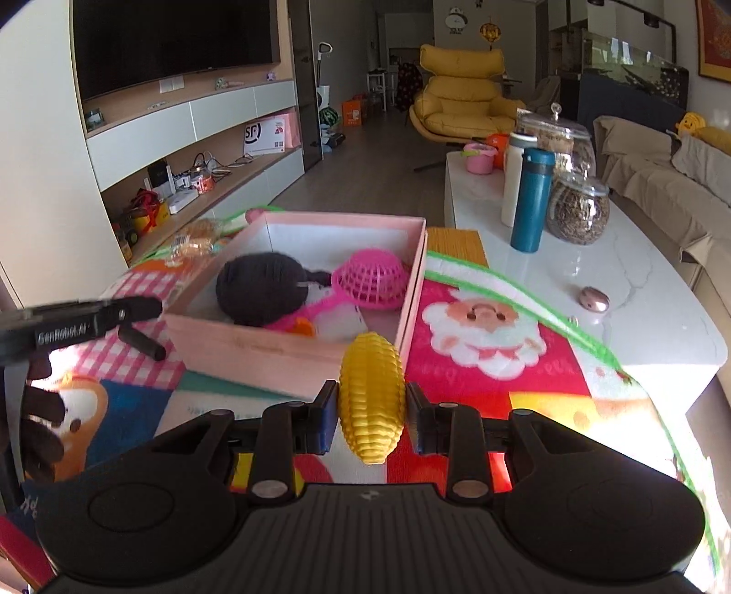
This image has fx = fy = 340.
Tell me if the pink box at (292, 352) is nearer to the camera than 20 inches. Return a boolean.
true
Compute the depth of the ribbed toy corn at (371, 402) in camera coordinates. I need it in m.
That's 0.120 meters.
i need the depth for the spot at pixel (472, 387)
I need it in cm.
Looks like 25.7 centimeters.
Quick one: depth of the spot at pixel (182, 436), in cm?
The depth is 7.4 centimeters.
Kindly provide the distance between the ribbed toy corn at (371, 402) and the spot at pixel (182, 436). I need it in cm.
I'd say 6.7 centimeters.
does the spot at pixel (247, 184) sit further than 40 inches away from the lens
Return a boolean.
true
